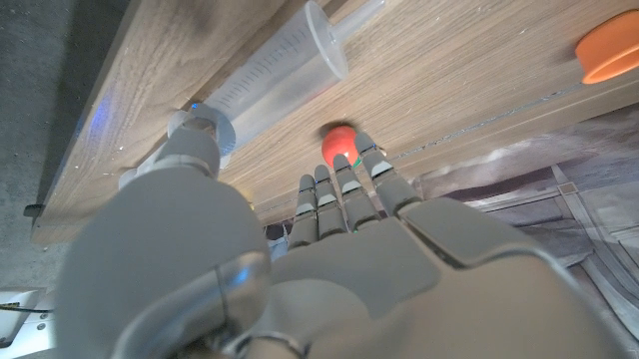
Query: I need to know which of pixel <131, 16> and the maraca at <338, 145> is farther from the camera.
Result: The maraca at <338, 145>.
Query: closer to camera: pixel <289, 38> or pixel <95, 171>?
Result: Pixel <289, 38>.
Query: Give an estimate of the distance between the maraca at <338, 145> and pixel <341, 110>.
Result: 4.0 cm.
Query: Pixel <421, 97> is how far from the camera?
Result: 28.5 cm.
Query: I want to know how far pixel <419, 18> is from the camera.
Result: 17.7 cm.
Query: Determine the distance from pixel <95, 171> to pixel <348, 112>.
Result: 34.3 cm.
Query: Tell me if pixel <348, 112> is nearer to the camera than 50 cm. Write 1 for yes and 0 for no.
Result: 1
